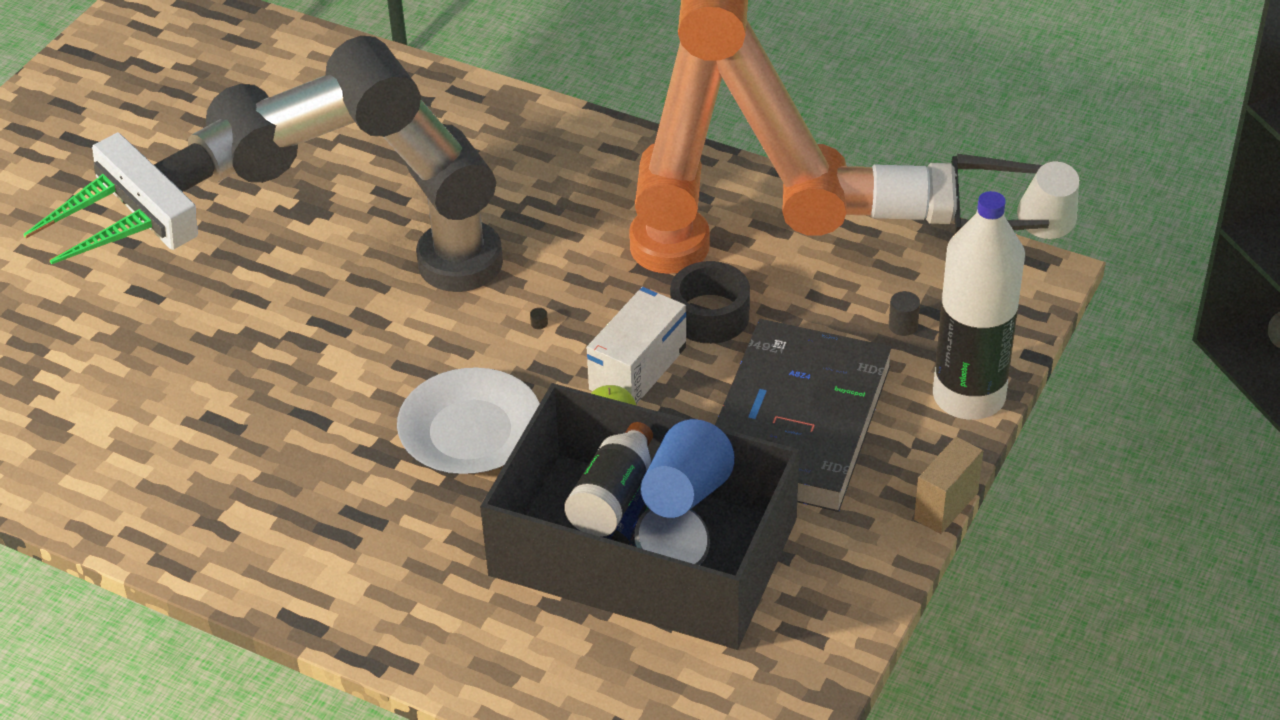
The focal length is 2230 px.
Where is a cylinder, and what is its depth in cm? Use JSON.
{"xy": [904, 313], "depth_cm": 275.1}
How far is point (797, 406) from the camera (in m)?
2.65
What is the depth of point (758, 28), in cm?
437.4
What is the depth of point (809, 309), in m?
2.82
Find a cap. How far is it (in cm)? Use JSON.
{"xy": [538, 318], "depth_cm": 279.1}
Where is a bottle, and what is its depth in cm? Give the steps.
Pixel: (610, 481)
Endpoints: (590, 464), (636, 491)
Span in the image = sqrt((636 - 590)^2 + (491 - 464)^2) = 53 px
Actual span: about 5.8 cm
Depth = focal length * actual span / span in the image = 2230 * 5.8 / 53 = 244.0 cm
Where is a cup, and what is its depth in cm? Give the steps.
Pixel: (687, 467)
Endpoints: (661, 445), (709, 493)
Span in the image = sqrt((709 - 661)^2 + (493 - 445)^2) = 68 px
Actual span: about 7.5 cm
Depth = focal length * actual span / span in the image = 2230 * 7.5 / 68 = 246.0 cm
